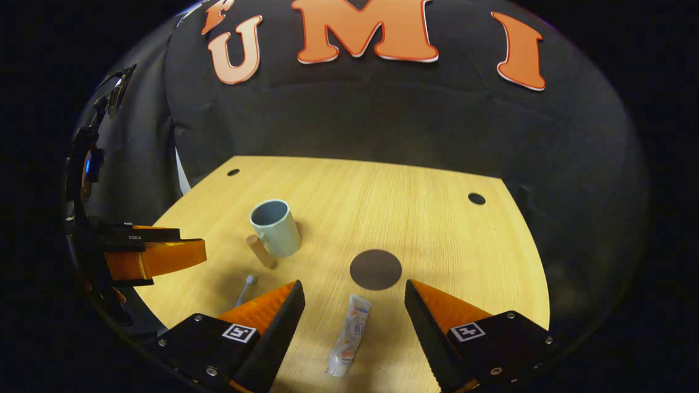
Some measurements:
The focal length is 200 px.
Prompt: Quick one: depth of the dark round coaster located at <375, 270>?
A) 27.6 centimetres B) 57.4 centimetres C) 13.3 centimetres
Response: A

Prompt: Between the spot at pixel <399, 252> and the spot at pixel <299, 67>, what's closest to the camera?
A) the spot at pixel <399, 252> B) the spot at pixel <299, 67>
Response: A

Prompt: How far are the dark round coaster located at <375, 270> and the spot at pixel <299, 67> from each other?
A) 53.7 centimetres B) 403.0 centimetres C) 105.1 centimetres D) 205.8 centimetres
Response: A

